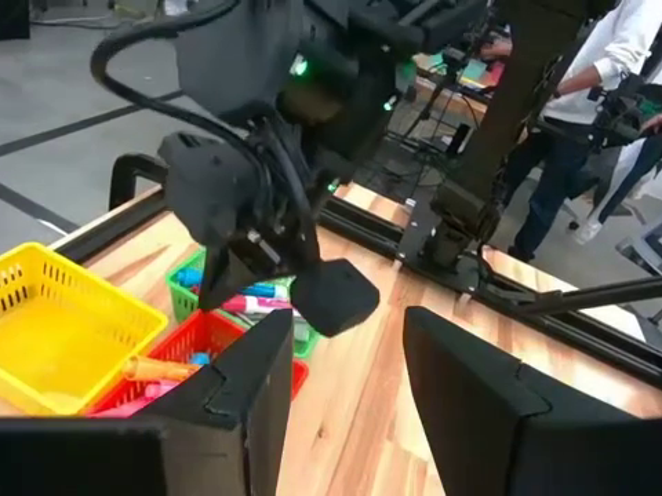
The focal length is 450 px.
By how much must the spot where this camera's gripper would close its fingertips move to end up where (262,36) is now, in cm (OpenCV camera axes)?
(-3.3, -10.7, 7.3)

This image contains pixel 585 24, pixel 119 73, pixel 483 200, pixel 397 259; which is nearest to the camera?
pixel 585 24

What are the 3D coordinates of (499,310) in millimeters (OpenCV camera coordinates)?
(242, 90, 651)

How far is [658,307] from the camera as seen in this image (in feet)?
7.486

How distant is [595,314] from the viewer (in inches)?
28.05

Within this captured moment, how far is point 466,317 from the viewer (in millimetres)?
617

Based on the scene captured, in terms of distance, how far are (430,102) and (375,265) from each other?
1.264 meters

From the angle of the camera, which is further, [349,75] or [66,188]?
[66,188]

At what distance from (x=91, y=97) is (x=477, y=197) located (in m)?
2.719

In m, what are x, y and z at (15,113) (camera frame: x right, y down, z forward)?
(-1.613, -0.689, 2.202)

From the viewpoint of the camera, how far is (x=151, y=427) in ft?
0.113

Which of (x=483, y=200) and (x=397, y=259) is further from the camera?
(x=397, y=259)

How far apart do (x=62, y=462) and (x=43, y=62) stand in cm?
347.5

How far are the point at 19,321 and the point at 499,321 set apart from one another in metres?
0.573

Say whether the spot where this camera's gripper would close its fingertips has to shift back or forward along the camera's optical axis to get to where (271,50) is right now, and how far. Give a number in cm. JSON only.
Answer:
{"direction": "forward", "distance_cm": 7.5}

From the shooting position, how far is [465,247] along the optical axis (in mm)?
636

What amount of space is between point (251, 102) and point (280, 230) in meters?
0.082

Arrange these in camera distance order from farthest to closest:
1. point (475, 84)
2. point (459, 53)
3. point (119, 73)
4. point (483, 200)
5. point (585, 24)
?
point (119, 73) → point (475, 84) → point (459, 53) → point (483, 200) → point (585, 24)

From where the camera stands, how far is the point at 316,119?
243 millimetres

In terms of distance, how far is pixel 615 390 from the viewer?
1.955ft

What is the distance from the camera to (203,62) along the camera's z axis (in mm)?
196

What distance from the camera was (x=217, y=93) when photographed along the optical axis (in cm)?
19.4

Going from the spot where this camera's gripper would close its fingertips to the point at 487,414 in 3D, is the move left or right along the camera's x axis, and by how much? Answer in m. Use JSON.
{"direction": "right", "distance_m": 0.018}

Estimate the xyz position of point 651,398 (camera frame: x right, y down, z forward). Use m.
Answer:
(0.429, 0.202, 0.609)

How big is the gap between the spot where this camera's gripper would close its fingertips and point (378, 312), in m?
0.462

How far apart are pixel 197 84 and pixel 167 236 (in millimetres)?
378

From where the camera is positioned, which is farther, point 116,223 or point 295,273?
point 116,223
